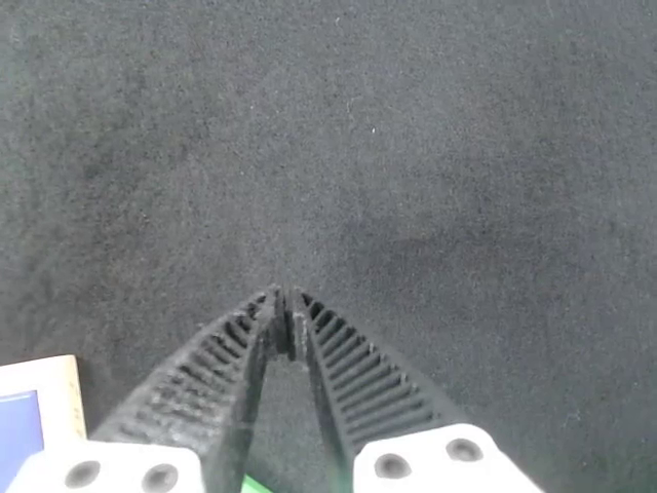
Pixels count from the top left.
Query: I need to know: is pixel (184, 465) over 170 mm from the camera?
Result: No
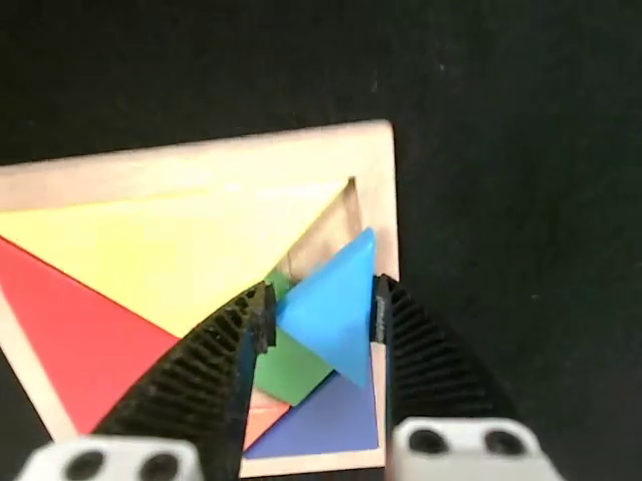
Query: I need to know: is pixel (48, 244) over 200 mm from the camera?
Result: No
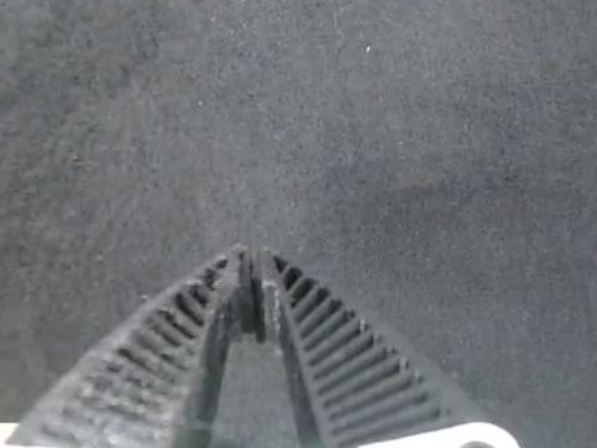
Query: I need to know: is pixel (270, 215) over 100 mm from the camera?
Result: Yes
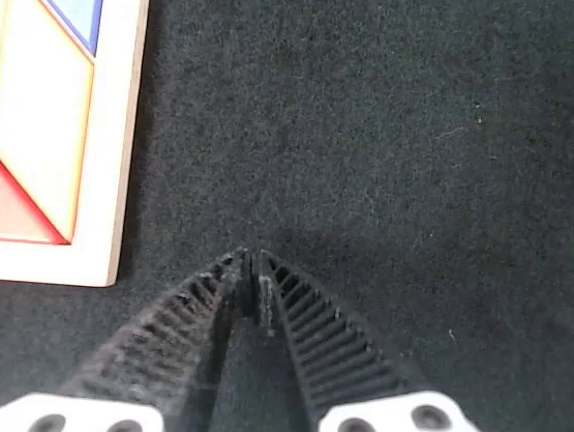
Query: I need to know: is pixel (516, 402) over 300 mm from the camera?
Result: No
